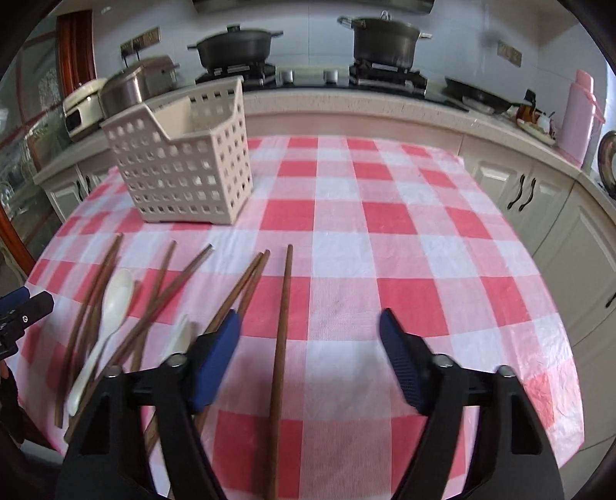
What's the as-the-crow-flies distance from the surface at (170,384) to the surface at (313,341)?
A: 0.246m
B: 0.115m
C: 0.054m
B
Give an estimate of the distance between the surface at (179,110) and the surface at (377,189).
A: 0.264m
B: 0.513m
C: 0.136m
A
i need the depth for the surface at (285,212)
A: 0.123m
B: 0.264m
B
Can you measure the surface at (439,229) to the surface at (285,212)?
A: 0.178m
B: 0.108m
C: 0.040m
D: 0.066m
A
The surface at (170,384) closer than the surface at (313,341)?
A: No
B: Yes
B
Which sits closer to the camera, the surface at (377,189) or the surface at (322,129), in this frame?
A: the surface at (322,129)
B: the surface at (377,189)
B
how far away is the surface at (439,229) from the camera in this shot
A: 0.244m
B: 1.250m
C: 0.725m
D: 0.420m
A
